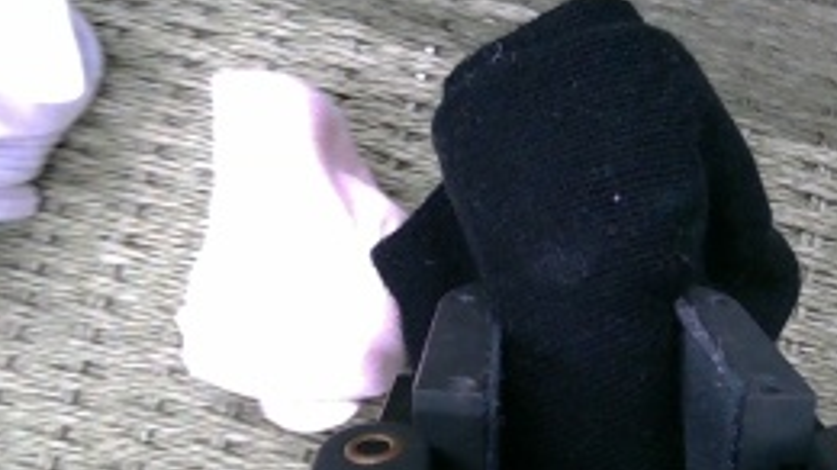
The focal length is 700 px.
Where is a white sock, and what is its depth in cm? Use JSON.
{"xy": [291, 323], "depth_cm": 17.0}
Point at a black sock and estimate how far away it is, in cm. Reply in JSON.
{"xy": [597, 207], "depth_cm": 8.9}
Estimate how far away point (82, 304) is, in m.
0.216
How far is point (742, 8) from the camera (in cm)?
21.5
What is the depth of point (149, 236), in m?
0.217
